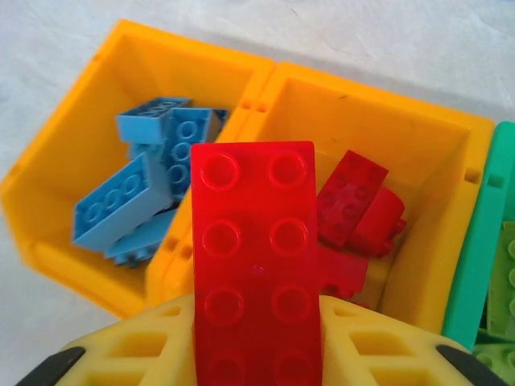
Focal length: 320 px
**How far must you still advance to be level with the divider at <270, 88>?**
Something like 12.2 centimeters.

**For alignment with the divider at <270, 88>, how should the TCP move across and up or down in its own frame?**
It's 0.8 centimeters right and 4.7 centimeters up in the gripper's frame.

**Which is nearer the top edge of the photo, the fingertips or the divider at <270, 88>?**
The divider at <270, 88> is closer to the top edge than the fingertips.

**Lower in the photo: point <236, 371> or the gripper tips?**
Point <236, 371> is lower in the photo.

